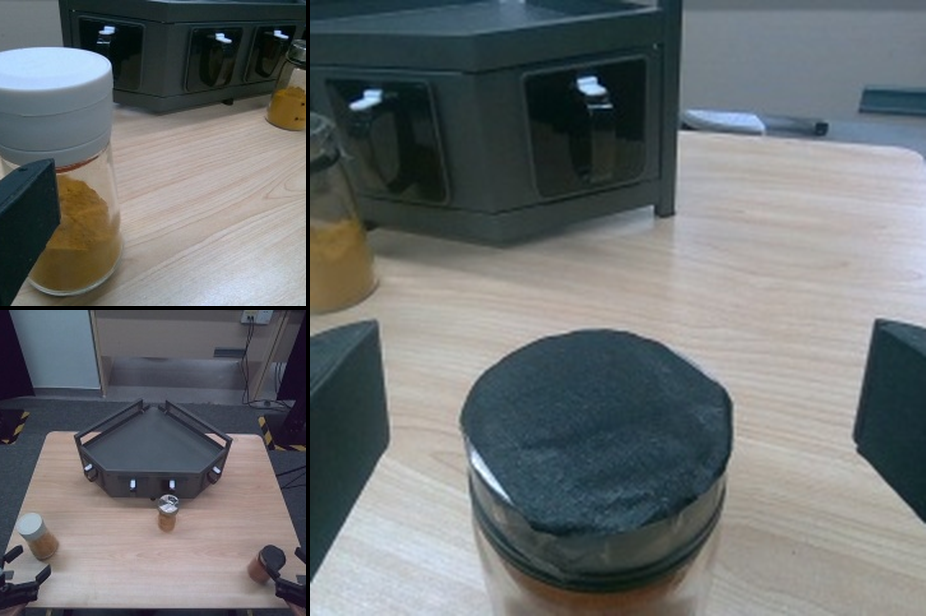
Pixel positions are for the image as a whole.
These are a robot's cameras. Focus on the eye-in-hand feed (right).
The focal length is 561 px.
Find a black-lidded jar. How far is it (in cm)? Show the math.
Pixel: (598, 473)
Endpoints: (468, 472), (724, 472)
Size in pixels = 724 - 468 = 256 px
Actual size ~ 5.5 cm
Depth = focal length * actual size / size in pixels = 561 * 5.5 / 256 = 12.1 cm
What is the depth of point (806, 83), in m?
1.564
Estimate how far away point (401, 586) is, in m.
0.225
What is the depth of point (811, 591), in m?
0.216
